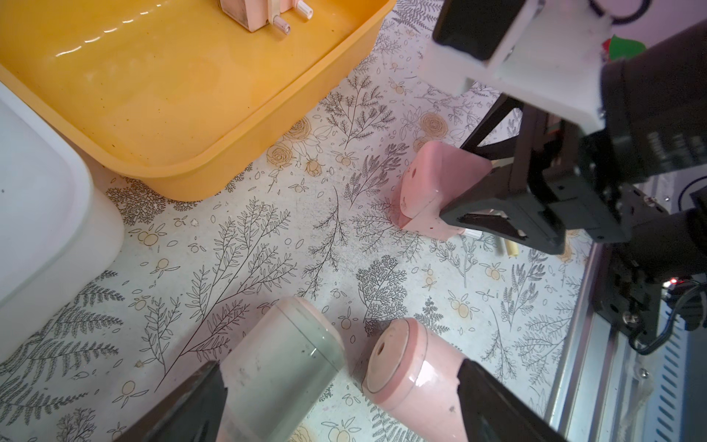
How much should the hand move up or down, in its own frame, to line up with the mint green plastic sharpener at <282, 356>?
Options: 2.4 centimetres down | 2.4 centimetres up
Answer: 2.4 centimetres down
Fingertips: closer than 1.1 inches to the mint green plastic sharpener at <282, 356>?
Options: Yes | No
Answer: No
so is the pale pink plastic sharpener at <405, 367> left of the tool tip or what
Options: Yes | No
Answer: No
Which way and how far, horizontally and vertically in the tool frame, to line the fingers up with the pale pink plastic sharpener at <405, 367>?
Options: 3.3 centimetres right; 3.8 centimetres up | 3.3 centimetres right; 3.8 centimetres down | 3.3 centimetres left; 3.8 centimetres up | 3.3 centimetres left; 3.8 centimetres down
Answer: 3.3 centimetres right; 3.8 centimetres down
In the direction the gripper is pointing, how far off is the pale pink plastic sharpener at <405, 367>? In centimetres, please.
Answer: 2.6 centimetres.
